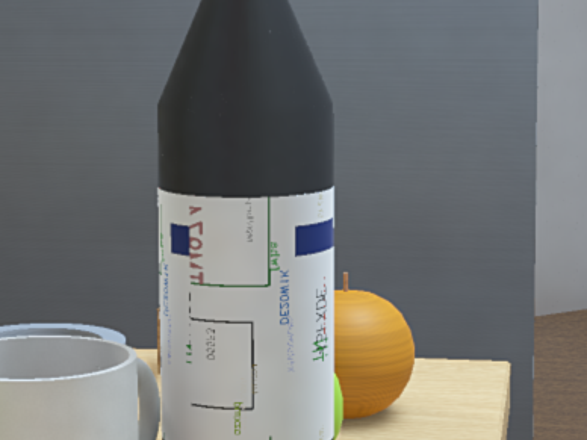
<question>So which is further, the point at 441,91 or the point at 217,303?</question>
<answer>The point at 441,91.</answer>
<question>Which lies at the greater depth: the point at 442,410 or the bottle at pixel 245,233?</question>
<answer>The point at 442,410.</answer>
<question>In this picture, how far from the camera is the point at 103,343 in cm?</question>
<answer>75.9 cm.</answer>
<question>Could you check which is nearer to the camera, the point at 135,227 or the point at 310,412?</question>
<answer>The point at 310,412.</answer>
<question>What's the z-distance of the point at 203,41 from the camera in cm?</question>
<answer>72.9 cm.</answer>
<question>Estimate the distance that separates the point at 135,227 and the bottle at pixel 245,233. Answer in cm.</question>
<answer>74.1 cm.</answer>
